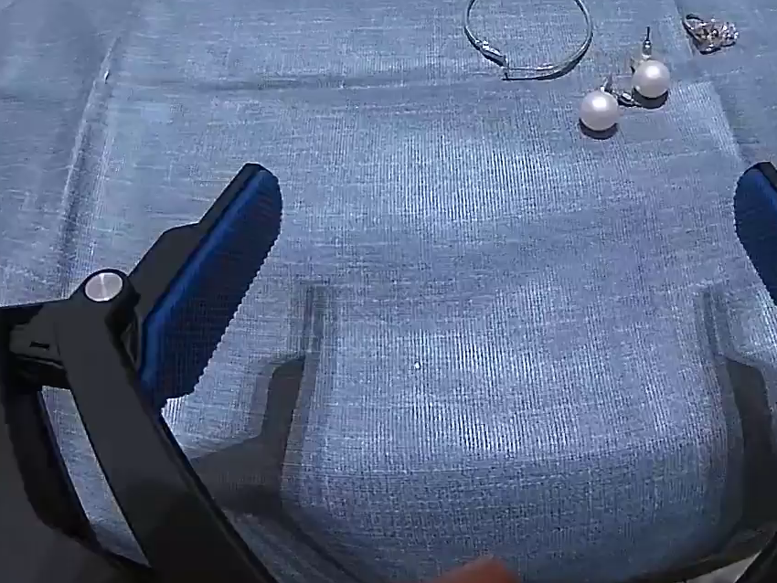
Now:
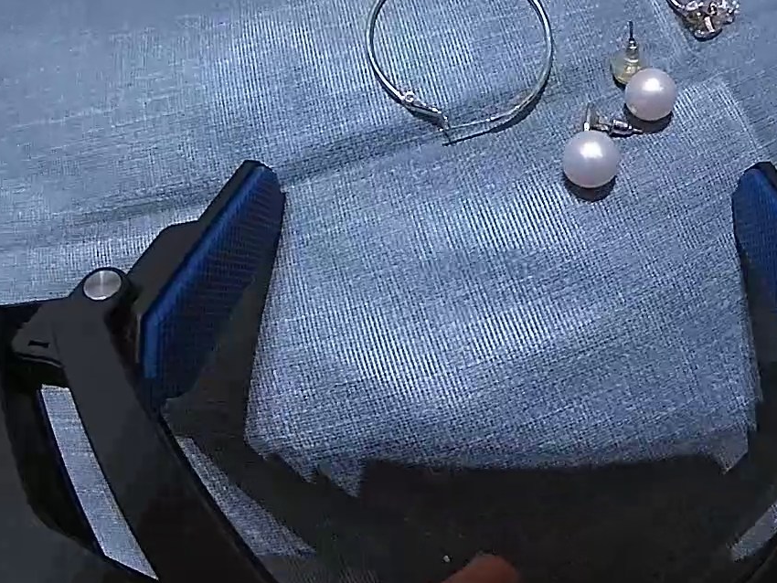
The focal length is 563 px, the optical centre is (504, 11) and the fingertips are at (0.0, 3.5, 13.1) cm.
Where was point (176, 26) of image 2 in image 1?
out of view
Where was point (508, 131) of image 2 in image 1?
[548, 81]
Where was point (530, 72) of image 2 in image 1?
[572, 49]
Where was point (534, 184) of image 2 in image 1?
[558, 117]
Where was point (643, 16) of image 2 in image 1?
[663, 32]
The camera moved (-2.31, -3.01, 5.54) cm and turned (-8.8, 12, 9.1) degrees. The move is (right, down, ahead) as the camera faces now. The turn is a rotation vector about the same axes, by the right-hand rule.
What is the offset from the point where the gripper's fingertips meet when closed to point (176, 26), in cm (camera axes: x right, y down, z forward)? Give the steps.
Match in image 1: out of view, so can't triangulate
Estimated depth ~ 13.3 cm
Right of the camera ~ -8.8 cm
Down from the camera ~ 0.4 cm
From the fingertips = (right, down, depth) - fingertips = (-8.8, 0.4, 13.3) - (0.0, 3.5, 13.1) = (-8.8, -3.1, 0.2) cm
Between the fingers? no
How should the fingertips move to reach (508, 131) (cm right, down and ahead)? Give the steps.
Match in image 1: (548, 81)
Lens distortion: small
With the camera's turn undone = (548, 81) rotated by (8.8, -12, -9.1) degrees = (434, -4)
Disparity in y = -4 - 131 = -135 px
Pixels from centre = -4 - 11 = -15 px
Depth = (focal length * move down - pixels from centre * move ahead) / disparity = (563 * (-3.01) - (-15) * 5.54) / (-135) = (-1694.63 - (-83.1)) / (-135) = -1611.53 / (-135) = 11.9 cm
Right of the camera = (x - centre x) * depth / focal length = (508 - 504) * 11.9 / 563 = 0.1 cm
Down from the camera = (y - centre y) * depth / focal length = (131 - 11) * 11.9 / 563 = 2.5 cm
From the fingertips = (right, down, depth) - fingertips = (0.1, 2.5, 11.9) - (0.0, 3.5, 13.1) = (0.1, -1.0, -1.2) cm
Between the fingers? maybe
